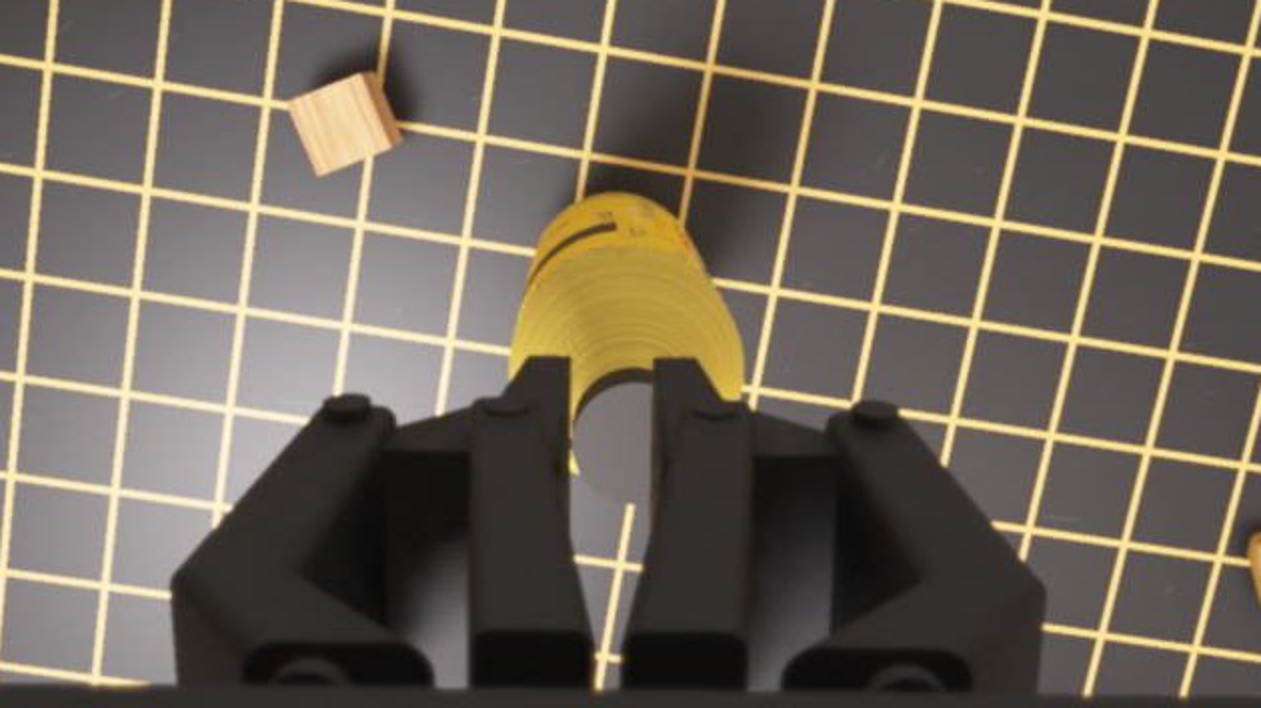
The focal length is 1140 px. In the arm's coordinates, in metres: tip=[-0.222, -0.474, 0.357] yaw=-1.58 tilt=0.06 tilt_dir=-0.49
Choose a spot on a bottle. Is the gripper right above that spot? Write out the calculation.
Bottle: pixel (615, 327)
Where the gripper would land: (594, 164)
Error right in the picture ~ 0.005 m
Error up in the picture ~ -0.026 m
Picture right, in the arm's axes = (cos(yaw), sin(yaw)) = (cos(-1.58), sin(-1.58)) = (-0.009, -1.000)
Picture up, in the arm's axes = (-sin(yaw), cos(yaw)) = (1.000, -0.009)
Move = error right * picture right + error up * picture up = 0.005 * (-0.009, -1.000) + (-0.026) * (1.000, -0.009) = (-0.026, -0.005) m
Goal = tip + move = (-0.222, -0.474) + (-0.026, -0.005) = (-0.248, -0.479) m
Distance to move = sqrt((-0.026)**2 + (-0.005)**2) = 0.026 m
Lined up (within 0.02 m)? 0.026 >= 0.02, so no
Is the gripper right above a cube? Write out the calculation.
Cube: pixel (345, 123)
Where the gripper would land: (594, 164)
Error right in the picture ~ -0.092 m
Error up in the picture ~ 0.018 m
Picture right, in the arm's axes = (cos(yaw), sin(yaw)) = (cos(-1.58), sin(-1.58)) = (-0.009, -1.000)
Picture up, in the arm's axes = (-sin(yaw), cos(yaw)) = (1.000, -0.009)
Move = error right * picture right + error up * picture up = -0.092 * (-0.009, -1.000) + 0.018 * (1.000, -0.009) = (0.019, 0.092) m
Goal = tip + move = (-0.222, -0.474) + (0.019, 0.092) = (-0.203, -0.382) m
Distance to move = sqrt(0.019**2 + 0.092**2) = 0.094 m
Lined up (within 0.02 m)? 0.094 >= 0.02, so no
